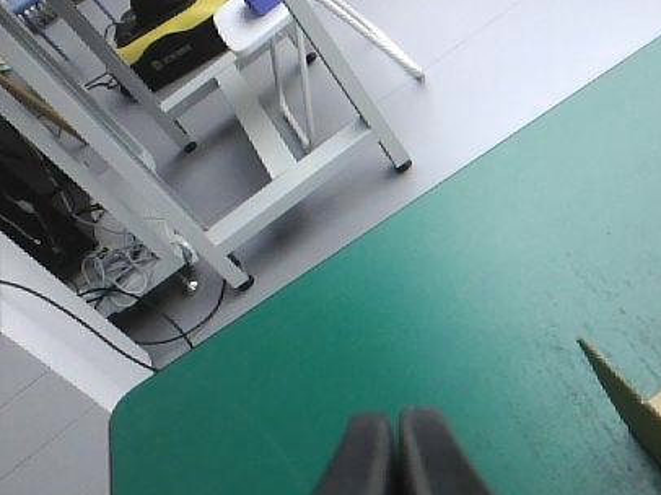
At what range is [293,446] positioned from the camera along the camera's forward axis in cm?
61.9

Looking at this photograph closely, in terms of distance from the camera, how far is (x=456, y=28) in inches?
91.55

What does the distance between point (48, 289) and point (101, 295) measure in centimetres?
29.5

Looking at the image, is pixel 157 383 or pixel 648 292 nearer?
pixel 648 292

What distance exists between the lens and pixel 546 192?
0.656 metres

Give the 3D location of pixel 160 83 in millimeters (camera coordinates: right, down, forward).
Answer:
(-588, -570, 2866)

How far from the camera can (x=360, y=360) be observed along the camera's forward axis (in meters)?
0.643

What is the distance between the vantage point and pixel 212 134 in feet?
8.969

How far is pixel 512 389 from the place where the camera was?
0.548 m

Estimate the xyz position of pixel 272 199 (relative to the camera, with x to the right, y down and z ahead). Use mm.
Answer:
(-140, -117, 1979)

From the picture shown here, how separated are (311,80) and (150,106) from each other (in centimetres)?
55.9

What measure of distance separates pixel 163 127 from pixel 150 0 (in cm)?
54.8

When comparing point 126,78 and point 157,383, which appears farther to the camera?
point 126,78

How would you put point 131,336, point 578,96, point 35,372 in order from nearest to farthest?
point 578,96, point 35,372, point 131,336

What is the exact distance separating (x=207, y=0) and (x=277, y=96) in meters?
0.447

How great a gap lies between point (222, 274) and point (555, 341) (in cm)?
147.8

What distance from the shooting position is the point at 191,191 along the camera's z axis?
2535 mm

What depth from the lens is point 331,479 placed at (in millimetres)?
95

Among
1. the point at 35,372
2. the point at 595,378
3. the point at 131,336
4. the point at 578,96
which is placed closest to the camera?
the point at 595,378

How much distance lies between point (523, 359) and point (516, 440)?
6.4 centimetres

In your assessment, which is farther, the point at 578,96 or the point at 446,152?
the point at 446,152

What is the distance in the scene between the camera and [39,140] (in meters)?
1.772

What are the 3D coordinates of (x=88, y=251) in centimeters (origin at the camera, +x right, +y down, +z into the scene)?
(-61.6, 1.1, 211.5)
